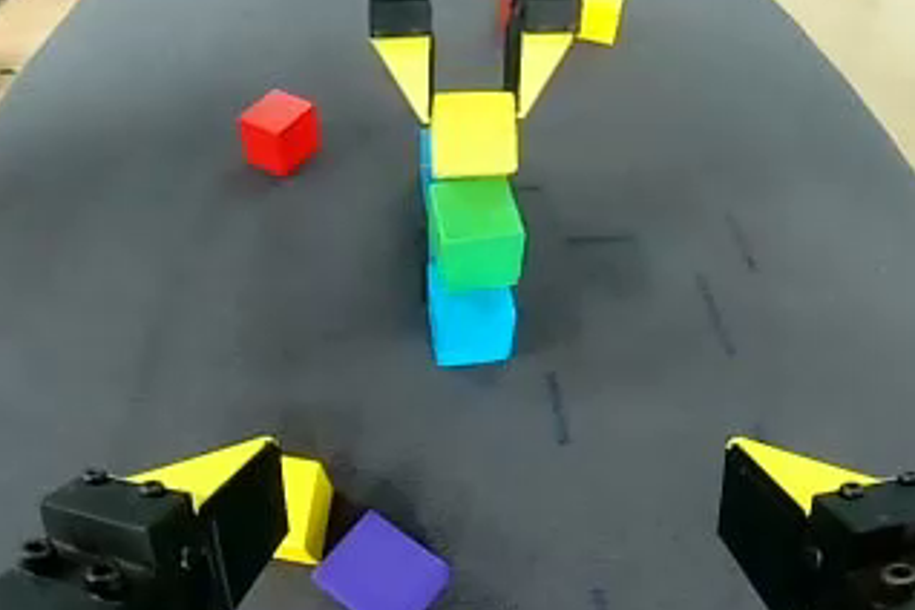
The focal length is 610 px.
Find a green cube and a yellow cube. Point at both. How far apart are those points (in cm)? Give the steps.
Green cube: pixel (479, 234), depth ~ 21.1 cm
Yellow cube: pixel (470, 125), depth ~ 21.5 cm
Offset in the image plane ~ 3.9 cm
Depth offset = 21.5 - 21.1 = 0.4 cm
Distance = sqrt(offset in the image plane**2 + depth offset**2) = sqrt(3.9**2 + 0.4**2) = 3.9 cm
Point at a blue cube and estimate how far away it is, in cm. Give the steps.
Pixel: (470, 326)
Edge pixels: (430, 315), (516, 315)
Apparent span = 516 - 430 = 86 px
Physical span ~ 3.2 cm
Depth = focal length * physical span / apparent span = 610 * 3.2 / 86 = 22.7 cm
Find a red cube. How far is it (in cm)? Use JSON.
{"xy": [280, 128], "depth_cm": 28.3}
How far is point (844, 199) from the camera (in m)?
0.34
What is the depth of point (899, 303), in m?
0.29
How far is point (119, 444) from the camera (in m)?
0.19
